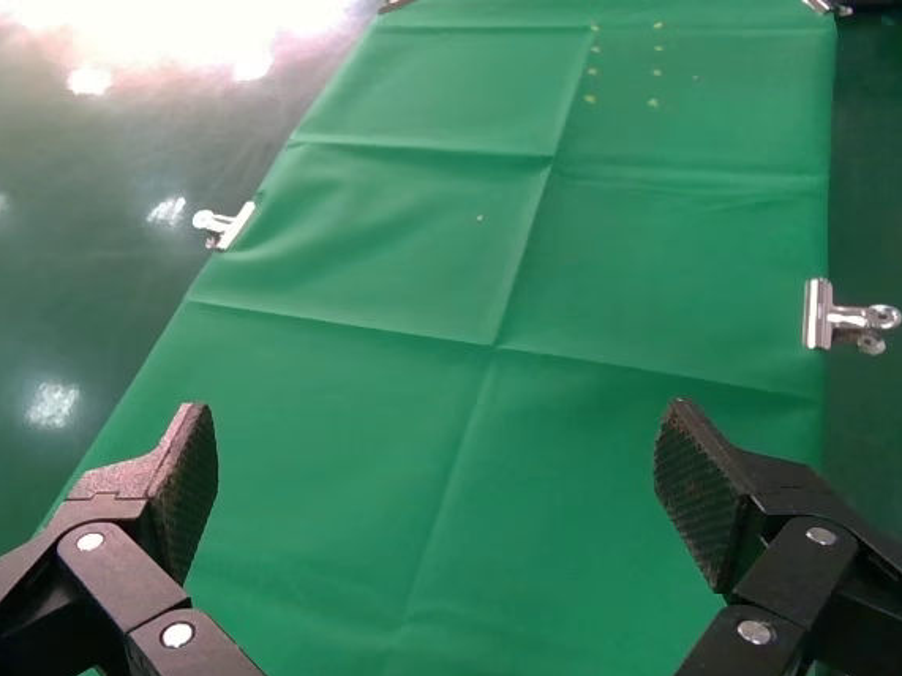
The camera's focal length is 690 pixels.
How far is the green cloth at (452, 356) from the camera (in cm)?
60.8
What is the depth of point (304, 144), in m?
0.816
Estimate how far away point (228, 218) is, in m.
0.754
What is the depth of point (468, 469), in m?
0.545
